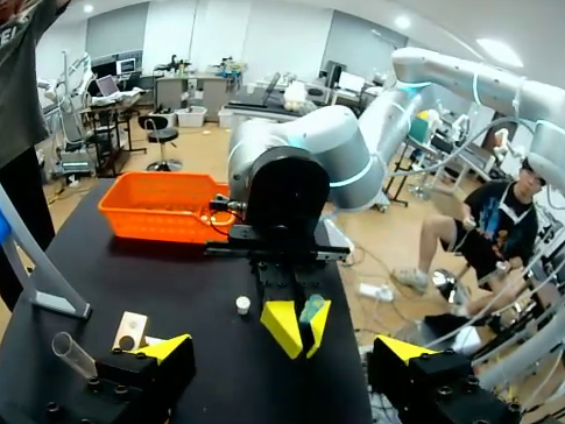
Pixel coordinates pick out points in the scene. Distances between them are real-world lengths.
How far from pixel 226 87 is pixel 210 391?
3.738m

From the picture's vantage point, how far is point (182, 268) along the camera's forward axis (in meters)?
0.433

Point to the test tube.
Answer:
(72, 354)

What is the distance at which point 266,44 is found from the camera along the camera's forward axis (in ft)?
13.293

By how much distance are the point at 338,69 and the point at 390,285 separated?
4.462 meters

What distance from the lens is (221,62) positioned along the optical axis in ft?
10.627

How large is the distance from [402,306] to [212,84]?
3.586 m

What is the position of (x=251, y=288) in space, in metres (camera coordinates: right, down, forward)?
(-0.057, 0.137, 0.428)

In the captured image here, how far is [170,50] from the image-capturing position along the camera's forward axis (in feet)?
12.705

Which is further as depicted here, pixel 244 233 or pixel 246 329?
pixel 246 329

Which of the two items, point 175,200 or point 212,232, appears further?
point 175,200

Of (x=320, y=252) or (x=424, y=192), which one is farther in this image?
(x=424, y=192)

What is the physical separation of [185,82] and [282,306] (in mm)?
4014

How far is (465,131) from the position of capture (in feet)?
12.573

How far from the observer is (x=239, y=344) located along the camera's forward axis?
13.19 inches

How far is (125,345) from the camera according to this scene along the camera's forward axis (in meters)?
0.222

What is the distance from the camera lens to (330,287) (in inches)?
18.22

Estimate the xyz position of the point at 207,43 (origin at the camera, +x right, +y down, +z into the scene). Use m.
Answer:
(-1.417, -3.376, 3.885)
